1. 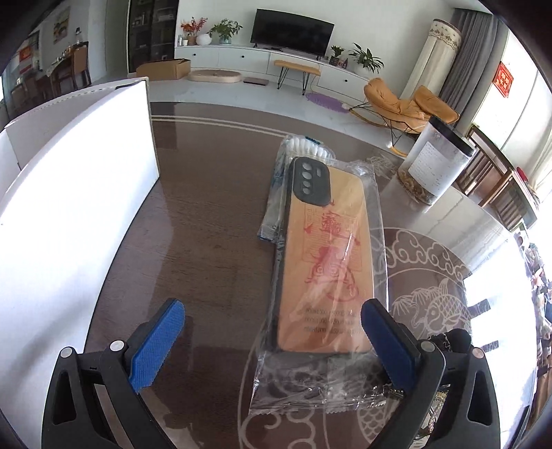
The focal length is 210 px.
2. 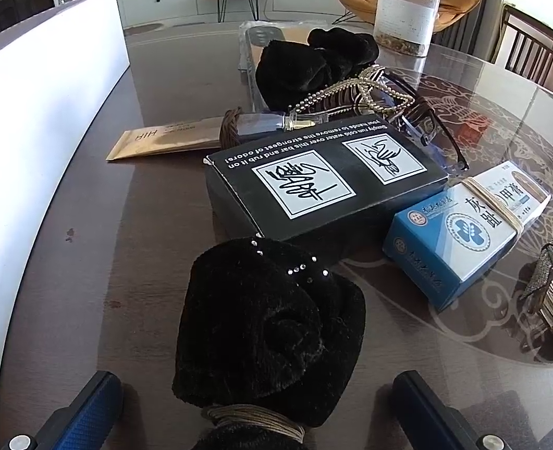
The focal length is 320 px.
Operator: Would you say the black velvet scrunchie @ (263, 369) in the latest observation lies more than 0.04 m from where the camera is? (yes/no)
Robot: Yes.
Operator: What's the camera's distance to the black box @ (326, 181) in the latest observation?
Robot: Approx. 0.12 m.
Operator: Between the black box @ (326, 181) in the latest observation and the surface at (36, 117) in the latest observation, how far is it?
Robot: Approx. 0.16 m.
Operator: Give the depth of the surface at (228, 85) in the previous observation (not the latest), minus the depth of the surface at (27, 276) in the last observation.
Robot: 1.61 m.
